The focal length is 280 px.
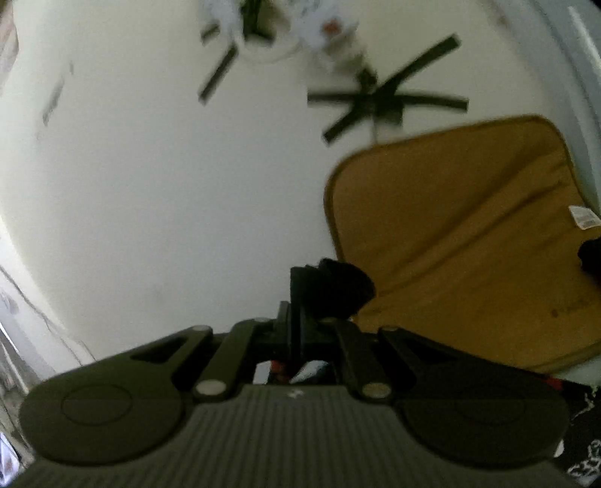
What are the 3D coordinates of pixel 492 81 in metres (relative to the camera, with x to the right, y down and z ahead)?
(0.204, -0.183, 0.204)

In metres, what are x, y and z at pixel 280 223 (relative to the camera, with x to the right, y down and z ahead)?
(-0.026, -0.032, 0.318)

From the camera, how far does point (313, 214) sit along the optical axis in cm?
30.4

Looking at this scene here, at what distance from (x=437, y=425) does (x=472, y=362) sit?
27mm

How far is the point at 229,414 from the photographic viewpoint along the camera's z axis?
0.050 meters

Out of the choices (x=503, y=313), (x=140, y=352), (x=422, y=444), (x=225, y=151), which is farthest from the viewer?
(x=225, y=151)

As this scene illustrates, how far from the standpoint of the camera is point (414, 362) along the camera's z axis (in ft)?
0.216

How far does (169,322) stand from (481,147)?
51.7cm

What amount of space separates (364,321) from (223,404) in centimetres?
26.2

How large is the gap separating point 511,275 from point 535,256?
0.104 feet

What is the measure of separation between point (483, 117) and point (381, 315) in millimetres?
242

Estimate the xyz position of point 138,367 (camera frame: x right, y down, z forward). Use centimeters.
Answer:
(-4.4, 3.1, 6.0)

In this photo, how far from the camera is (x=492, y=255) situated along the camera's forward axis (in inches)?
8.81

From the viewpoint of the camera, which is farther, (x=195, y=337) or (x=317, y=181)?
(x=317, y=181)

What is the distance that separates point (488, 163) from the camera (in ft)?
0.696

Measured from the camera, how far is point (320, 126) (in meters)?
0.274

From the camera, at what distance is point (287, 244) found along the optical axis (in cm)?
32.3

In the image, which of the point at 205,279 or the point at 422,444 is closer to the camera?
the point at 422,444

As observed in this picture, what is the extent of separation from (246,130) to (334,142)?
103mm

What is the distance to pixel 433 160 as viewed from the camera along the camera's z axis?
0.761 ft

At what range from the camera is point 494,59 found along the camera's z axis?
0.644ft

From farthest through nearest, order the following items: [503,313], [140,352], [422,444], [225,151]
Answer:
[225,151] > [503,313] > [140,352] > [422,444]

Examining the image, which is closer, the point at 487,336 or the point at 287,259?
the point at 487,336
